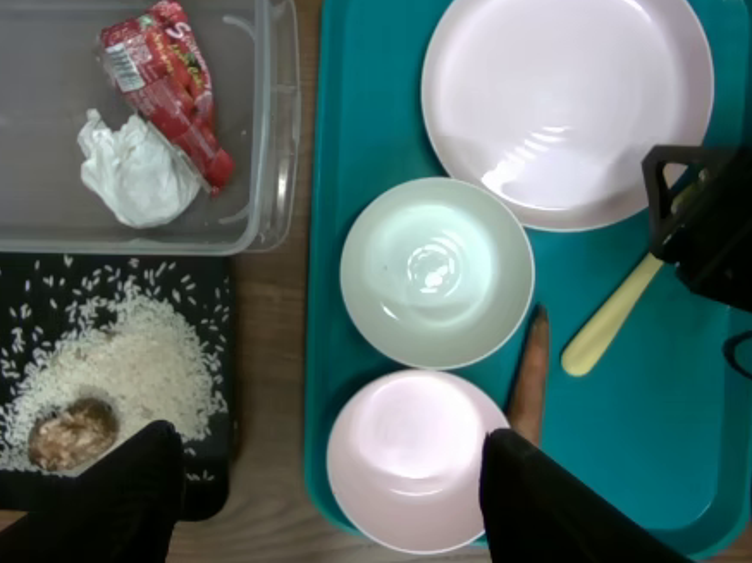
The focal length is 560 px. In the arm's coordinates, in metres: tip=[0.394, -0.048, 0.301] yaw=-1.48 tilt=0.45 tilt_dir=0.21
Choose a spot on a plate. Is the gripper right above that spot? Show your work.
Plate: pixel (567, 83)
Where the gripper would land: (356, 302)
Offset right in the picture: about 0.143 m
Offset up in the picture: about 0.147 m
Picture right, in the arm's axes = (cos(yaw), sin(yaw)) = (cos(-1.48), sin(-1.48)) = (0.091, -0.996)
Picture up, in the arm's axes = (-sin(yaw), cos(yaw)) = (0.996, 0.091)
Move = offset right * picture right + offset up * picture up = 0.143 * (0.091, -0.996) + 0.147 * (0.996, 0.091) = (0.159, -0.129) m
Goal = tip + move = (0.394, -0.048) + (0.159, -0.129) = (0.553, -0.177) m
Length of the move = sqrt(0.159^2 + (-0.129)^2) = 0.205 m
Lined up (within 0.02 m)? 0.205 >= 0.02, so no
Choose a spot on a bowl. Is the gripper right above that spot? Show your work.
Bowl: pixel (437, 262)
Where the gripper would land: (356, 302)
Offset right in the picture: about 0.055 m
Offset up in the picture: about 0.024 m
Picture right, in the arm's axes = (cos(yaw), sin(yaw)) = (cos(-1.48), sin(-1.48)) = (0.091, -0.996)
Picture up, in the arm's axes = (-sin(yaw), cos(yaw)) = (0.996, 0.091)
Move = offset right * picture right + offset up * picture up = 0.055 * (0.091, -0.996) + 0.024 * (0.996, 0.091) = (0.029, -0.053) m
Goal = tip + move = (0.394, -0.048) + (0.029, -0.053) = (0.423, -0.101) m
Length of the move = sqrt(0.029^2 + (-0.053)^2) = 0.060 m
Lined up (within 0.02 m)? 0.060 >= 0.02, so no
